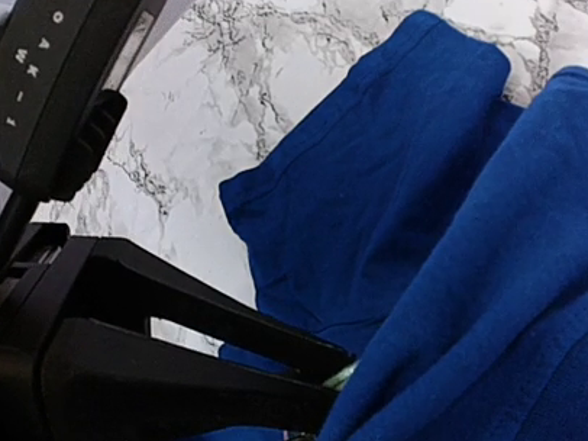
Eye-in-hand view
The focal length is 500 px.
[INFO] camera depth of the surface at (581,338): 9.8 cm
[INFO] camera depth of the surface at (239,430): 23.0 cm
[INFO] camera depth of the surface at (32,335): 8.8 cm
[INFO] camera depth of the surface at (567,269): 10.5 cm
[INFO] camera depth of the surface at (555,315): 10.2 cm
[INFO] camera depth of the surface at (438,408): 9.0 cm
